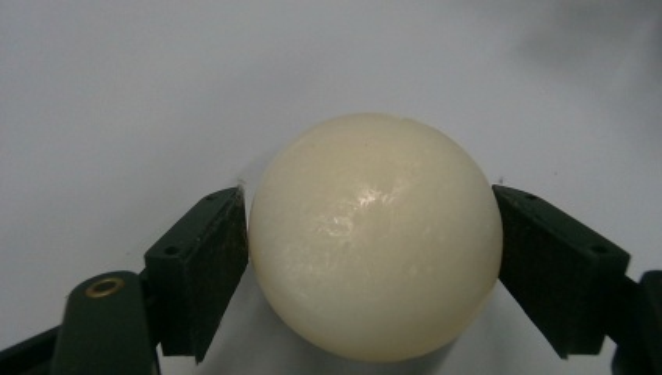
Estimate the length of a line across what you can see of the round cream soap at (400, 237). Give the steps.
Physical span ≈ 5.6 cm
Edge pixels: (250, 237), (501, 237)
Apparent span = 501 - 250 = 251 px
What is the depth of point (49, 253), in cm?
11.2
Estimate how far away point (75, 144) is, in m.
0.13
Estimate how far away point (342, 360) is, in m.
0.10
